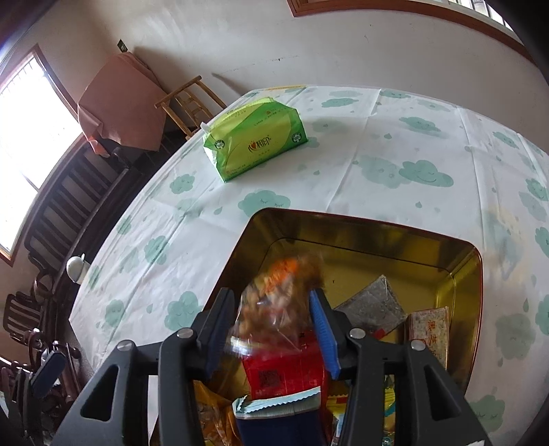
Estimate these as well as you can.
What's the camera's distance to the gold tin tray @ column 357, row 236? Reply in plain English.
It's roughly 14.6 centimetres from the lens.
What's the camera's distance to the red packet @ column 285, row 374? Reply in plain English.
It's roughly 10.7 centimetres from the lens.
What's the camera's distance to the surface at column 202, row 169? Reply in plain English.
It's roughly 33.2 centimetres from the lens.
What's the camera's distance to the surface at column 436, row 249? Reply in plain English.
It's roughly 11.3 centimetres from the lens.
